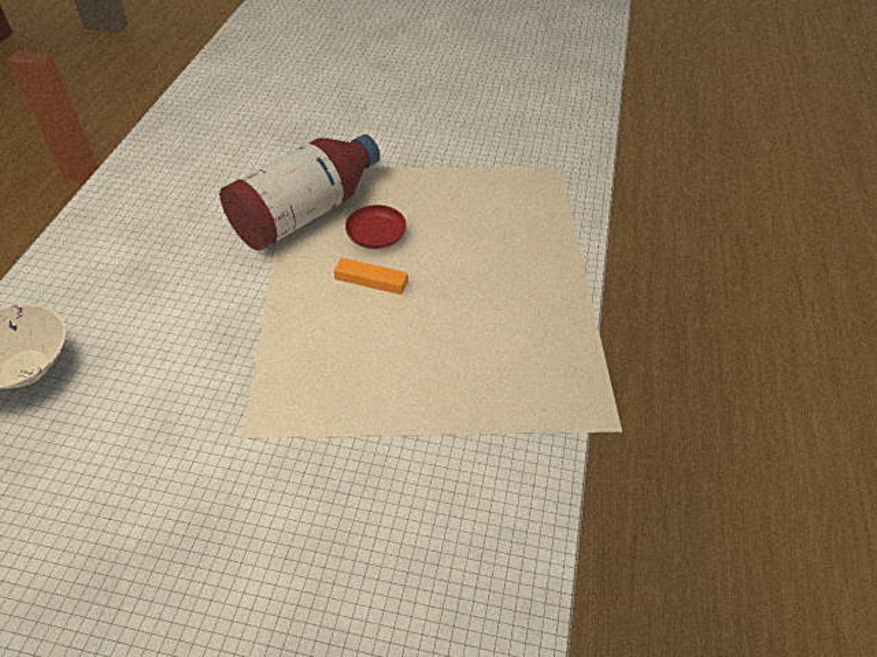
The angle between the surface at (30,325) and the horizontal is 51°.
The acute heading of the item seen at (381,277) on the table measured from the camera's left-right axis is 17°.
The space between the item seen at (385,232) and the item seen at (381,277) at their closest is 2.1 cm.
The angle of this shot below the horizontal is 49°.
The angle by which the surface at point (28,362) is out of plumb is 90°.
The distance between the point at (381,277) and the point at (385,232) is 6.7 cm.
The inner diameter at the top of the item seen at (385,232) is 5.4 cm.
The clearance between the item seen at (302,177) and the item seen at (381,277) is 5.2 cm.
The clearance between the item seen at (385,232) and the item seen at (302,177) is 1.5 cm.
